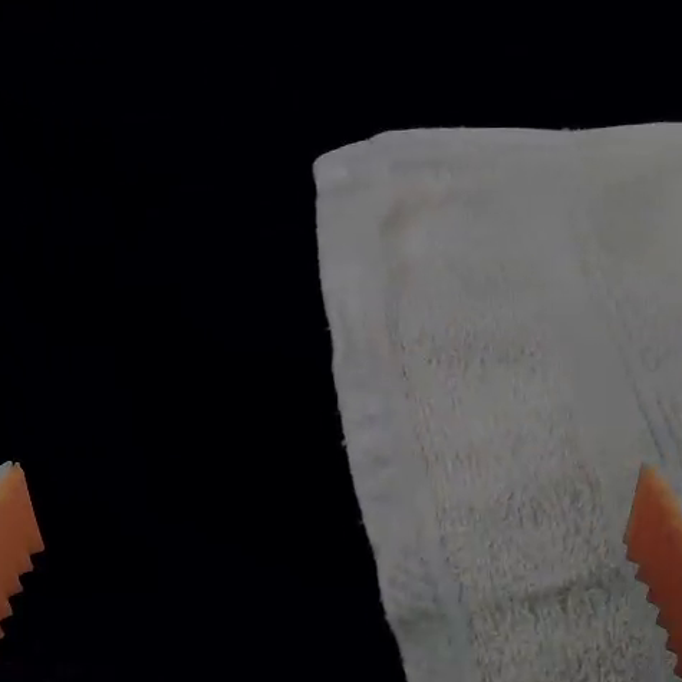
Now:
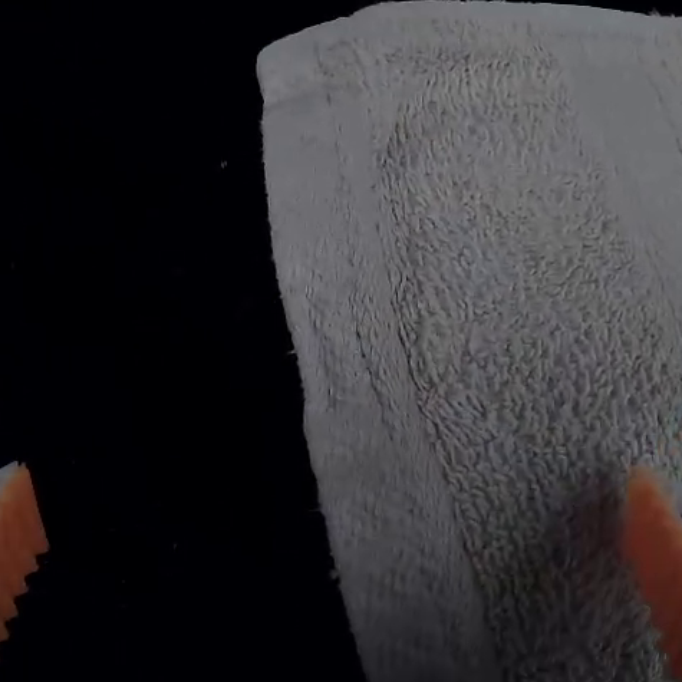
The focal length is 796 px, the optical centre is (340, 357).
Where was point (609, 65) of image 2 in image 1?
[531, 168]
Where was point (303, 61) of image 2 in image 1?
[341, 167]
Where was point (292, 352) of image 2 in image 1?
[327, 328]
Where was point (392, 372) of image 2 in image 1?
[385, 339]
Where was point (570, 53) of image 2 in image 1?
[506, 162]
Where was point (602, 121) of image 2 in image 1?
[521, 204]
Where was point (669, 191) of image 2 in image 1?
[561, 245]
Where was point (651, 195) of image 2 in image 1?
[548, 248]
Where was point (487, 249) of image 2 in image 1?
[443, 277]
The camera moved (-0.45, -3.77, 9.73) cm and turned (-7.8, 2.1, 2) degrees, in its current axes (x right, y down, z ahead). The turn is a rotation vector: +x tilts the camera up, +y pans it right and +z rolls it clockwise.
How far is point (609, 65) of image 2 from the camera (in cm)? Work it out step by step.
Match in image 1: (531, 168)
Lens distortion: too large to triangulate
Estimated depth ~ 14.7 cm
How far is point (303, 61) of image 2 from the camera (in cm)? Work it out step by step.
Match in image 1: (341, 167)
Lens distortion: too large to triangulate
Estimated depth ~ 14.5 cm
